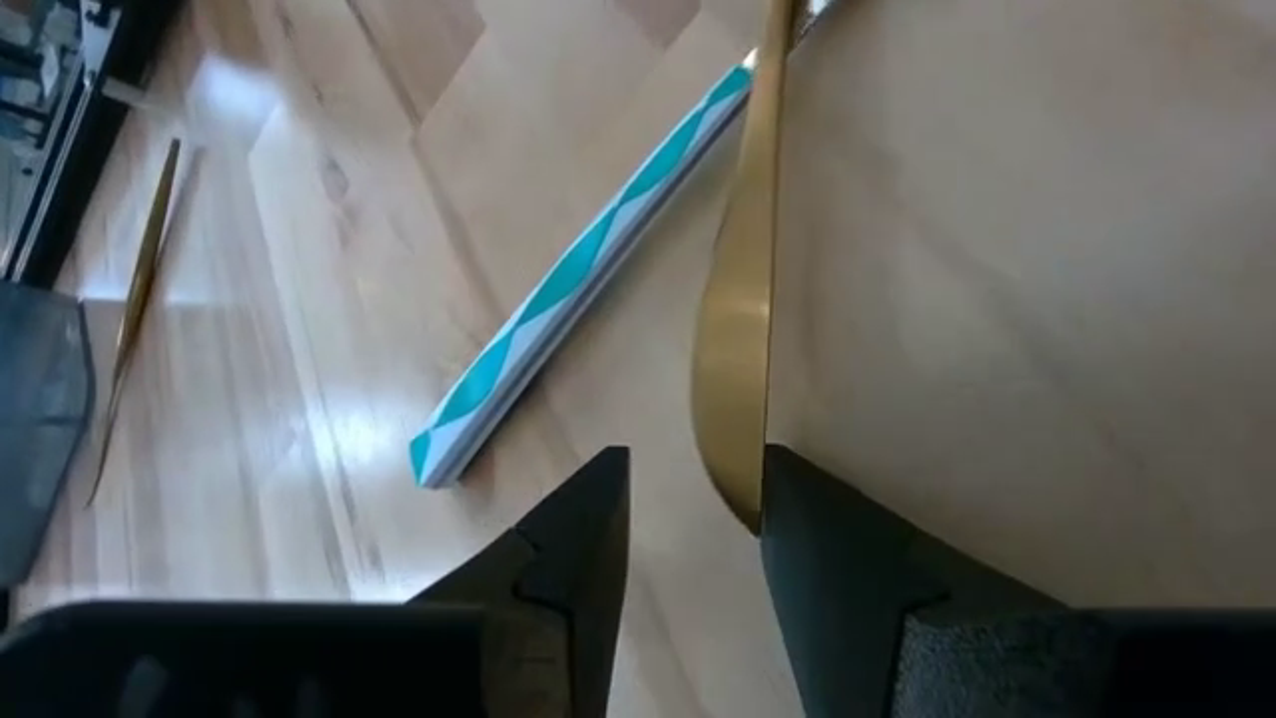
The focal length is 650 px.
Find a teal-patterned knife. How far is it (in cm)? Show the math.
Location: (481, 397)
Edges: (417, 482), (737, 64)
Span in the image = √((737 − 417)² + (482 − 64)²) = 526 px
Physical span ≈ 10.7 cm
Distance from the camera = focal length × physical span / span in the image = 650 × 10.7 / 526 = 13.2 cm
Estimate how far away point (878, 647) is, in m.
0.064
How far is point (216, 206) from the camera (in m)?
0.280
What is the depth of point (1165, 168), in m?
0.074
